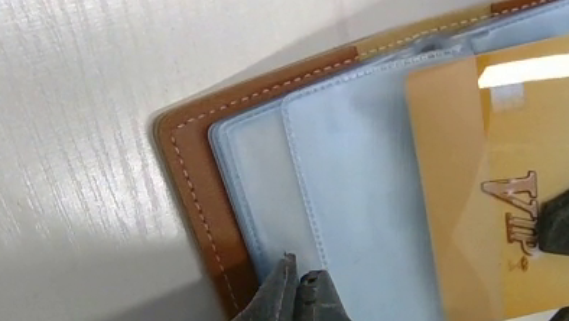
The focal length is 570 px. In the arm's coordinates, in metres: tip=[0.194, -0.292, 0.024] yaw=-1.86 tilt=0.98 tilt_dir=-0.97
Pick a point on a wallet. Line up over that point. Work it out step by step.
Wallet: pixel (290, 161)
Spot straight below the gripper: (275, 273)
Offset right in the image ≈ -0.003 m
Offset up in the image ≈ 0.032 m
Image right, in the arm's axes = (cos(yaw), sin(yaw)) = (cos(-1.86), sin(-1.86)) = (-0.285, -0.958)
Image up, in the arm's axes = (-sin(yaw), cos(yaw)) = (0.958, -0.285)
Move = offset right × image right + offset up × image up = -0.003 × (-0.285, -0.958) + 0.032 × (0.958, -0.285) = (0.032, -0.006) m
Target = tip + move = (0.194, -0.292) + (0.032, -0.006) = (0.226, -0.298) m
Distance to move = √(0.032² + (-0.006)²) = 0.033 m
Lined up to begin with (within 0.02 m)? 0.033 ≥ 0.02, so no
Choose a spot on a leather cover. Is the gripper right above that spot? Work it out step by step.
Leather cover: pixel (181, 129)
Spot straight below the gripper: (275, 273)
Offset right in the image ≈ -0.029 m
Offset up in the image ≈ 0.040 m
Image right, in the arm's axes = (cos(yaw), sin(yaw)) = (cos(-1.86), sin(-1.86)) = (-0.285, -0.958)
Image up, in the arm's axes = (-sin(yaw), cos(yaw)) = (0.958, -0.285)
Move = offset right × image right + offset up × image up = -0.029 × (-0.285, -0.958) + 0.040 × (0.958, -0.285) = (0.047, 0.016) m
Target = tip + move = (0.194, -0.292) + (0.047, 0.016) = (0.241, -0.276) m
Distance to move = √(0.047² + 0.016²) = 0.050 m
Lined up (within 0.02 m)? 0.050 ≥ 0.02, so no
